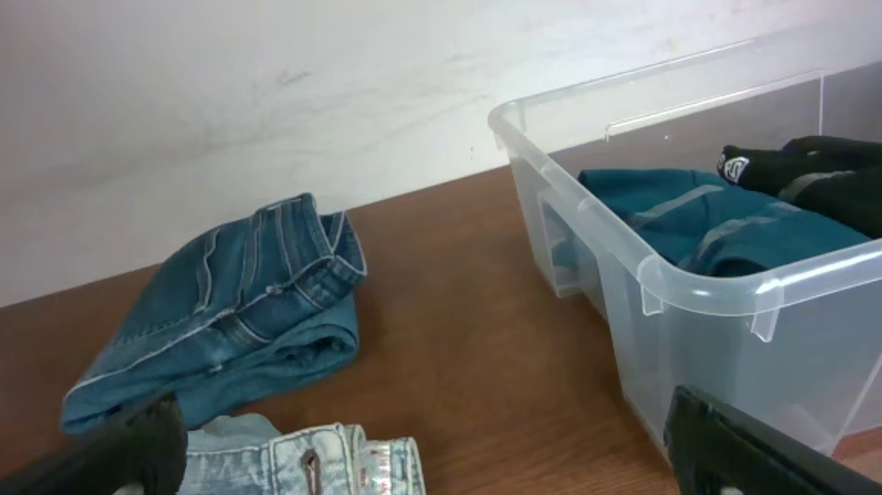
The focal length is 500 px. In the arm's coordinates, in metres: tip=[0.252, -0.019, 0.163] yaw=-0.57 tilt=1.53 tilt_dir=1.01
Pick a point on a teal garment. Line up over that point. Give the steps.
Teal garment: pixel (725, 231)
Spot straight below the gripper: below the image
Offset right in the image ≈ 0.151 m
Offset up in the image ≈ 0.178 m
Image right, in the arm's axes = (cos(yaw), sin(yaw)) = (cos(-0.57), sin(-0.57)) = (0.842, -0.540)
Image up, in the arm's axes = (-sin(yaw), cos(yaw)) = (0.540, 0.842)
Move = offset right × image right + offset up × image up = 0.151 × (0.842, -0.540) + 0.178 × (0.540, 0.842) = (0.223, 0.068) m
Target = tip + move = (0.252, -0.019) + (0.223, 0.068) = (0.475, 0.049) m
Distance to move = √(0.223² + 0.068²) = 0.233 m
Lined up before moving (within 0.02 m)? 0.233 ≥ 0.02, so no
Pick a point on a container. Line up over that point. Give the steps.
Container: pixel (789, 338)
Spot straight below the gripper: below the image
Offset right in the image ≈ 0.122 m
Offset up in the image ≈ 0.076 m
Image right, in the arm's axes = (cos(yaw), sin(yaw)) = (cos(-0.57), sin(-0.57)) = (0.842, -0.540)
Image up, in the arm's axes = (-sin(yaw), cos(yaw)) = (0.540, 0.842)
Move = offset right × image right + offset up × image up = 0.122 × (0.842, -0.540) + 0.076 × (0.540, 0.842) = (0.144, -0.002) m
Target = tip + move = (0.252, -0.019) + (0.144, -0.002) = (0.396, -0.021) m
Distance to move = √(0.144² + (-0.002)²) = 0.144 m
Lined up before moving (within 0.02 m)? 0.144 ≥ 0.02, so no
